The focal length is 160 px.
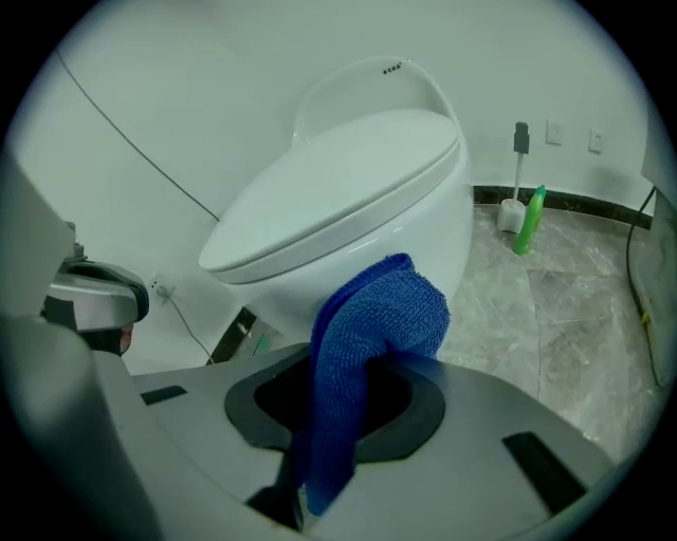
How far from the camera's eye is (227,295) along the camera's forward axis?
1.985 ft

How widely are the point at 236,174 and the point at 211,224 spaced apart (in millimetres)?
259

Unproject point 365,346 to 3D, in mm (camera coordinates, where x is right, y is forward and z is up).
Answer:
(12, 72, -38)

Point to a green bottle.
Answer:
[526,225]

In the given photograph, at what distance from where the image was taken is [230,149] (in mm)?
541

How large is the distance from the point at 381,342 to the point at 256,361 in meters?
0.065

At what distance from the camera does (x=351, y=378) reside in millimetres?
66

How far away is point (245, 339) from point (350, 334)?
76.9cm

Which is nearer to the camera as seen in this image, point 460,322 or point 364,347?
point 364,347

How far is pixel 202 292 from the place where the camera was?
1.700 ft

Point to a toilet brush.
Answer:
(517, 181)

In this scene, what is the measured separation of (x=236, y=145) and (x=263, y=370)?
0.912 meters

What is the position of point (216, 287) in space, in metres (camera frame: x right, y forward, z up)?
(-0.514, 0.565, -0.088)

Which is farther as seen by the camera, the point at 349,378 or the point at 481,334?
the point at 481,334

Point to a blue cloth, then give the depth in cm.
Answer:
(381, 308), 7.9 cm

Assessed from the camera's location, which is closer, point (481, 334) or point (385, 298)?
point (385, 298)

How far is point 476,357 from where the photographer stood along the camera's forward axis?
296 mm

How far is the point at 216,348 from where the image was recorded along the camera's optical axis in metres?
0.533

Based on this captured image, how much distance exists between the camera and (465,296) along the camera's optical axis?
0.400m

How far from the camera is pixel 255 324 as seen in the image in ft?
2.202
